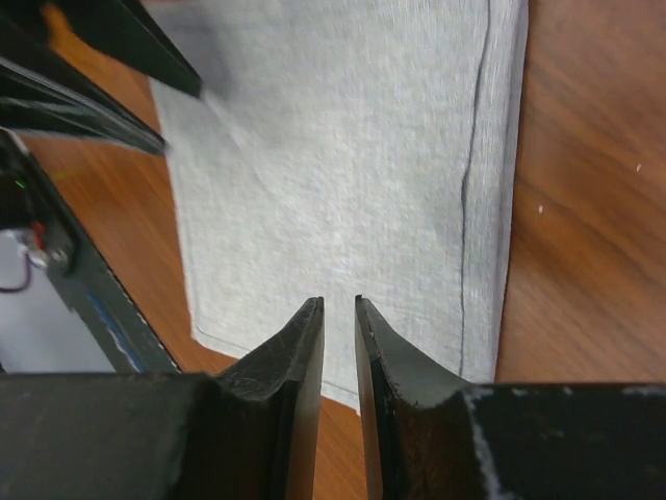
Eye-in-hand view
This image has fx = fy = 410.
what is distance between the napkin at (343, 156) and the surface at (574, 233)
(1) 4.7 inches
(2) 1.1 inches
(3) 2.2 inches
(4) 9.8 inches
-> 1
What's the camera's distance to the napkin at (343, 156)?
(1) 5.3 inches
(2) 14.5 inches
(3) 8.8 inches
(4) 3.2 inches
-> 3
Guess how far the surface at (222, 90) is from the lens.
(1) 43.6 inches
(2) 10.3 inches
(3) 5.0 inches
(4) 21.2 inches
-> 2
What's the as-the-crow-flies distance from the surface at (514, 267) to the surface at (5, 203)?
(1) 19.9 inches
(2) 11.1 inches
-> 1
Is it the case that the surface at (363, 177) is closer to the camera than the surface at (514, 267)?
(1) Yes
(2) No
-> 2
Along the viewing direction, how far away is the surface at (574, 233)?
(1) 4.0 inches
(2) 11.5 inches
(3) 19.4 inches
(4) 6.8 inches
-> 4
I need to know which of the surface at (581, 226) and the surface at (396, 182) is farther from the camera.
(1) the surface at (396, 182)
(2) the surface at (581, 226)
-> 1
